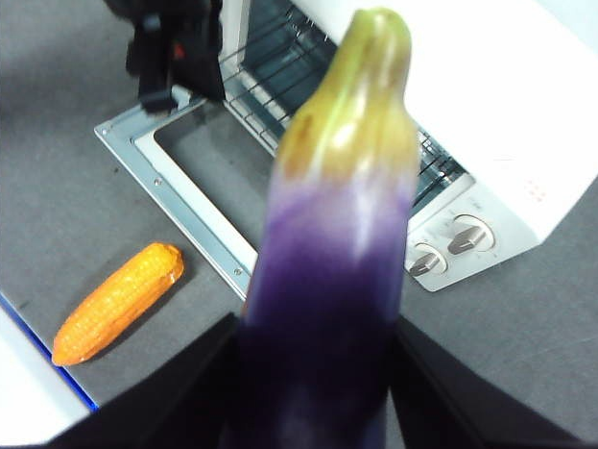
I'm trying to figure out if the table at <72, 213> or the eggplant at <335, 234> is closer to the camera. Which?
the eggplant
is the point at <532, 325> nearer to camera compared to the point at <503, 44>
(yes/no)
no
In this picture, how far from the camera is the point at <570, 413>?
47.8 cm
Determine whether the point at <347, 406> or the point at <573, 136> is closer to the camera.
the point at <347, 406>
